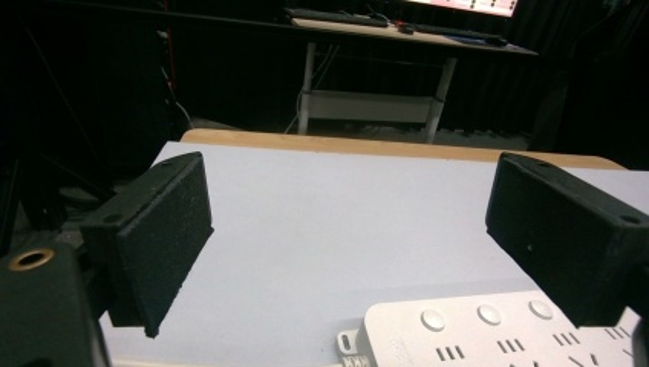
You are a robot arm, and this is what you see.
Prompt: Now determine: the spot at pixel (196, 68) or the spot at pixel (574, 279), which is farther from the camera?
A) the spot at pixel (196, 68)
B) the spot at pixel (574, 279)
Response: A)

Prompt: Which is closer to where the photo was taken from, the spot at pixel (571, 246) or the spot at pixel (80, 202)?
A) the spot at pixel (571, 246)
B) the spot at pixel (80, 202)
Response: A)

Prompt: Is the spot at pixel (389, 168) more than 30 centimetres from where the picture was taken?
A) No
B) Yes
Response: B)

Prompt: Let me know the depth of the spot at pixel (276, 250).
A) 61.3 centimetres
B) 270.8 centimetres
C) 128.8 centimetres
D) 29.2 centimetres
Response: D)

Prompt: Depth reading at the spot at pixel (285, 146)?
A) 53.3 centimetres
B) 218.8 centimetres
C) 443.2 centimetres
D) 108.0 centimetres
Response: A)

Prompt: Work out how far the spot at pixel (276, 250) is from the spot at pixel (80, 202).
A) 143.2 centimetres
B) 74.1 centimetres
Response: A)

